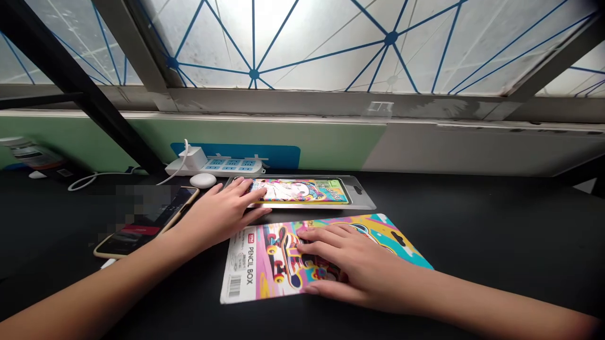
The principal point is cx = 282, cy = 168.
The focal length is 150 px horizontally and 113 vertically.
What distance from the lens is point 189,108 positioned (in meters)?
0.376

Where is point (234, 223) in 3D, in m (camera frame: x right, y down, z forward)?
(-0.068, 0.103, 0.209)

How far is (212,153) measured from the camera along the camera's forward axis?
0.415 m

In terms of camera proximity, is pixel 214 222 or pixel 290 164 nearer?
pixel 214 222

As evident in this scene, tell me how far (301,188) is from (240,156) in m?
0.219

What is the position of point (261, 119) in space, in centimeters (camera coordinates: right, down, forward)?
(-5.4, -16.1, 36.8)

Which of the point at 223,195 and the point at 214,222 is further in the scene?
the point at 223,195

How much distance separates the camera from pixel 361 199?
0.282 metres

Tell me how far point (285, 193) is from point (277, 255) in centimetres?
13.0

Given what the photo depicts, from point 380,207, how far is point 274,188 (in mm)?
325

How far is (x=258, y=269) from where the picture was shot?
0.675 feet

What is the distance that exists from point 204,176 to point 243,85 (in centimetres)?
29.5

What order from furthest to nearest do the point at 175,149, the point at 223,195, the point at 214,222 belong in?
1. the point at 175,149
2. the point at 223,195
3. the point at 214,222

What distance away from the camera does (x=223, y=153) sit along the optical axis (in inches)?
16.31

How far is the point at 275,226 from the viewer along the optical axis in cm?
26.3

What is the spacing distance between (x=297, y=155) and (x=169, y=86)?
36.8cm

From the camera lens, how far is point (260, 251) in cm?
22.6

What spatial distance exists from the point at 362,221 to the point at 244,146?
0.350 m

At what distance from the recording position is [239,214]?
0.724 feet

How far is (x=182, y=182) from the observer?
0.398 meters

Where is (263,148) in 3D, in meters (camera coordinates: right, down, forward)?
(-0.052, -0.074, 0.413)

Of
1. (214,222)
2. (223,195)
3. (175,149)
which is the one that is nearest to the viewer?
(214,222)
